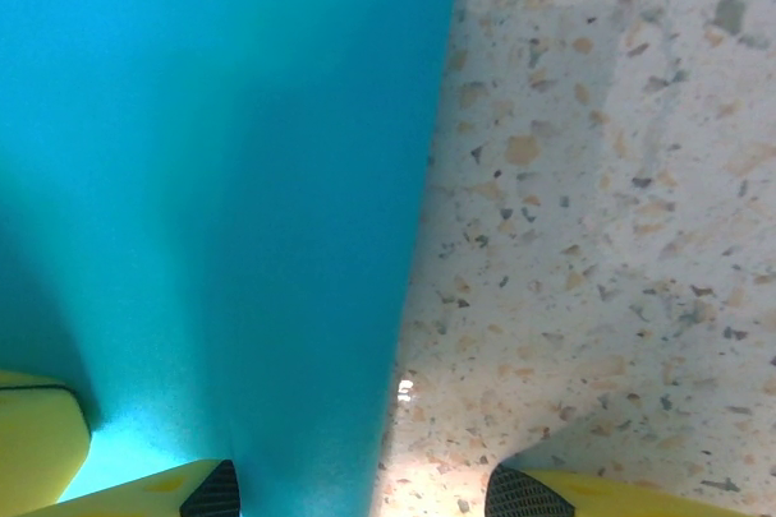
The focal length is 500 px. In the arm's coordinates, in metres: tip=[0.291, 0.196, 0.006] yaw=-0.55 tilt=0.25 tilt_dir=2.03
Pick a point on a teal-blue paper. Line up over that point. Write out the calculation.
Teal-blue paper: at (192, 165)
Spot straight below the gripper: (377, 479)
Gap right in the image ≈ -0.030 m
Gap up in the image ≈ 0.058 m
Image right, in the arm's axes = (cos(yaw), sin(yaw)) = (cos(-0.55), sin(-0.55)) = (0.853, -0.523)
Image up, in the arm's axes = (-sin(yaw), cos(yaw)) = (0.523, 0.853)
Move = gap right · image right + gap up · image up = -0.030 · (0.853, -0.523) + 0.058 · (0.523, 0.853) = (0.005, 0.065) m
Target = tip + move = (0.291, 0.196) + (0.005, 0.065) = (0.296, 0.261) m
Length of the move = √(0.005² + 0.065²) = 0.065 m
Lined up already (within 0.02 m)? 0.065 ≥ 0.02, so no
